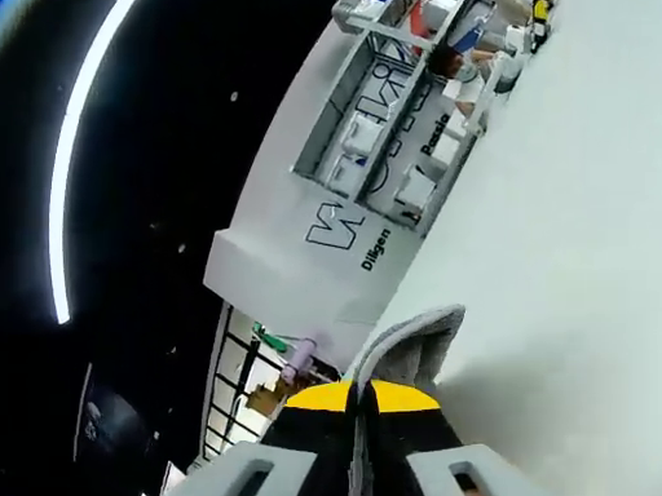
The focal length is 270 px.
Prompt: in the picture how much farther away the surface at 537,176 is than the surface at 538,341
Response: 108 mm

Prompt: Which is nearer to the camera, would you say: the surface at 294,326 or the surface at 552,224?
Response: The surface at 552,224

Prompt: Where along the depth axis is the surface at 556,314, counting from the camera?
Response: 133 mm

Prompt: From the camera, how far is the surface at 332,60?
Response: 2401 mm

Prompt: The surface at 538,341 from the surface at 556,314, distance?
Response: 23 mm

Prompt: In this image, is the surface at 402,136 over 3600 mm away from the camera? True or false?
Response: False

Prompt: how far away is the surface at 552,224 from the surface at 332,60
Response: 2975 mm

